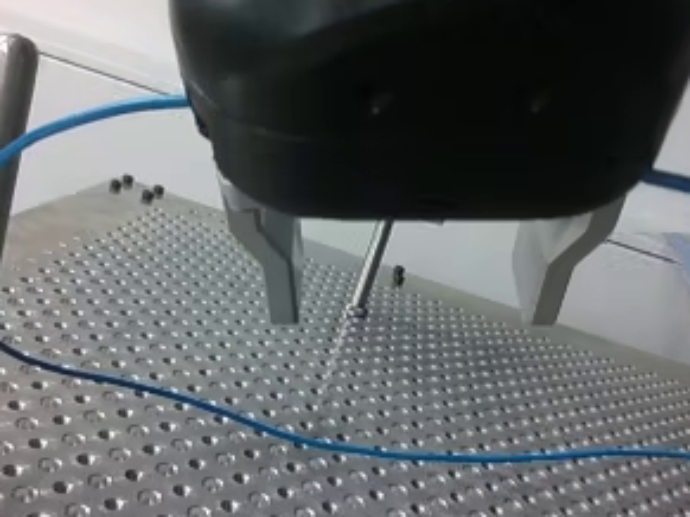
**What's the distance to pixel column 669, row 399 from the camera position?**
roughly 58.6 centimeters

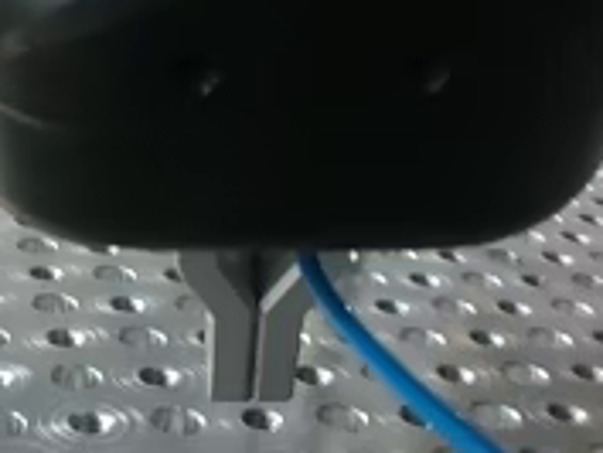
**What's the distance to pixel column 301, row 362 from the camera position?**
roughly 18.7 centimeters

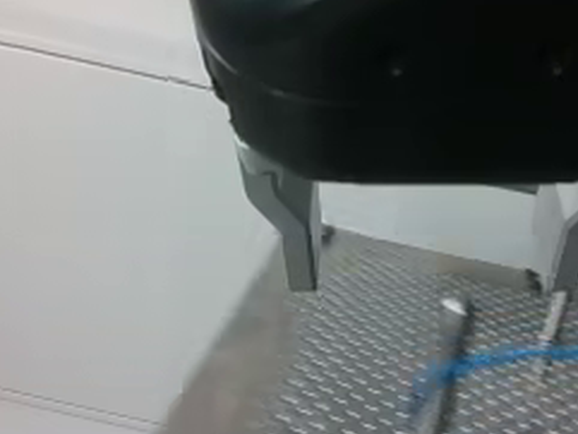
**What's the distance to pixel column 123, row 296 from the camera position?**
roughly 136.3 centimeters

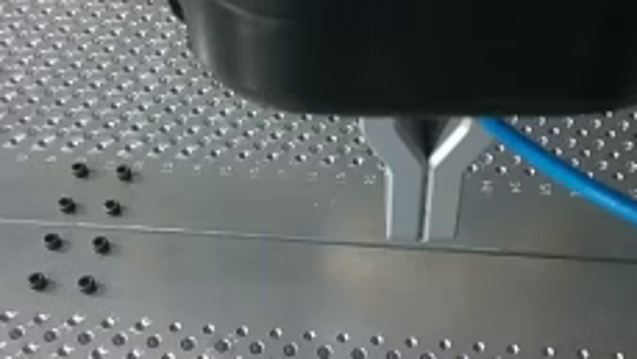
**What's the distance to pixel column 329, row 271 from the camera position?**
roughly 52.8 centimeters

